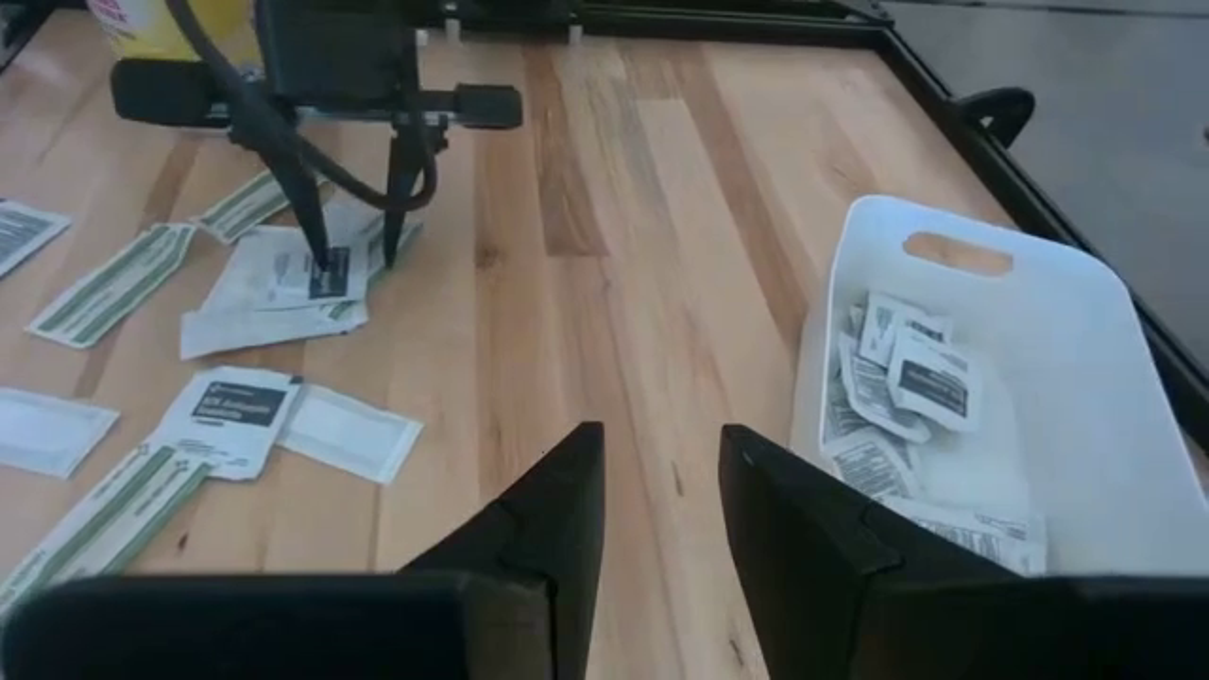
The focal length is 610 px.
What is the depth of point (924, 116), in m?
0.542
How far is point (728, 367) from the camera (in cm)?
34.0
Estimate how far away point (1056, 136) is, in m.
2.419
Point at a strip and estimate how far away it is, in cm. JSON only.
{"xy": [110, 291], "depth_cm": 31.5}
